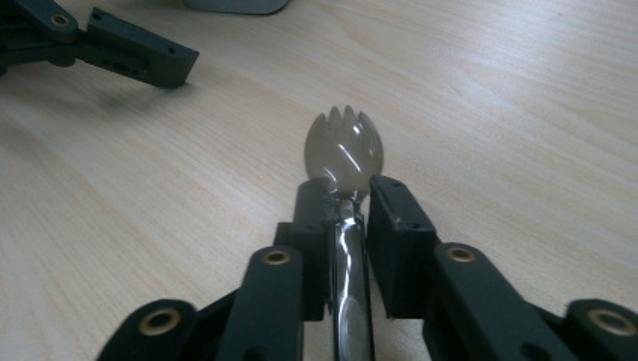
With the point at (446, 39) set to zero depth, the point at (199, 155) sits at -3.2 centimeters.
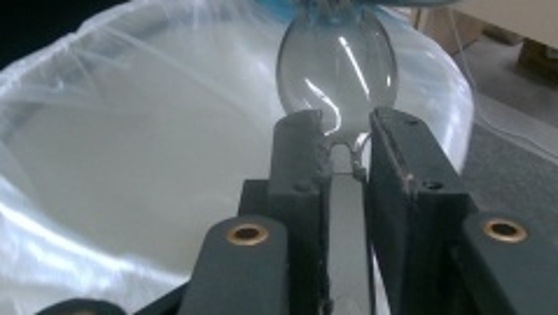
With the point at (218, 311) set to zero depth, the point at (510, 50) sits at 193.9 centimeters.
